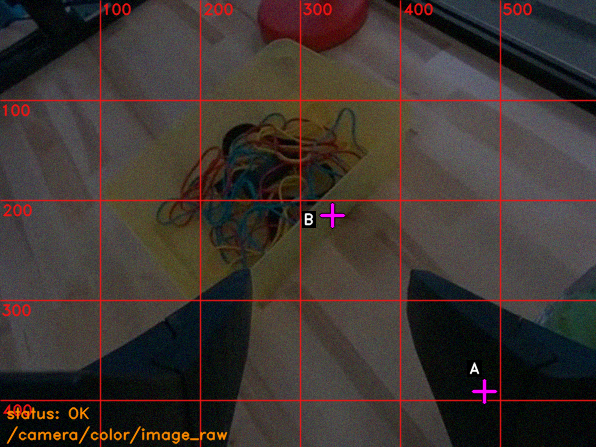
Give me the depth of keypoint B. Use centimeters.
36.5 centimetres

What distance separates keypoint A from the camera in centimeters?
7.5 centimetres

